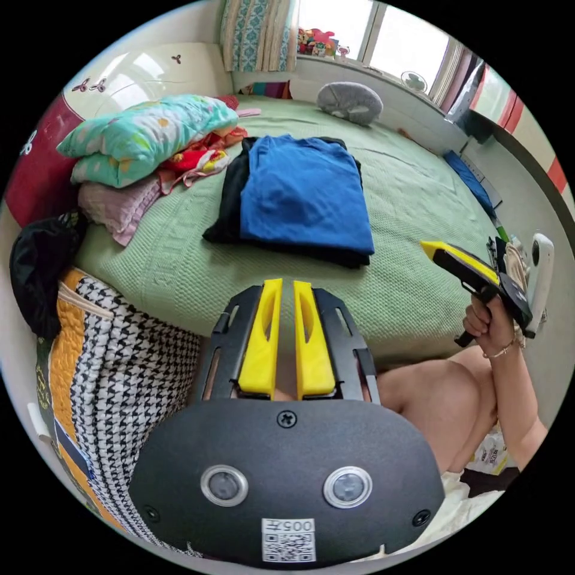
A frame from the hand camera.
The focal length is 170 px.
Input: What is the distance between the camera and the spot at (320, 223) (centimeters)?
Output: 28.2
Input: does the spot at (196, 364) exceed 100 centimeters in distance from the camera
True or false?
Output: false
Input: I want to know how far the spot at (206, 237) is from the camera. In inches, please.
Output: 11.4
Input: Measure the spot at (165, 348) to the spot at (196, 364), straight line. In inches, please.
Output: 10.0
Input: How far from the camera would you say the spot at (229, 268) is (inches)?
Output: 11.6
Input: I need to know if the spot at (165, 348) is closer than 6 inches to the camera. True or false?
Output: false
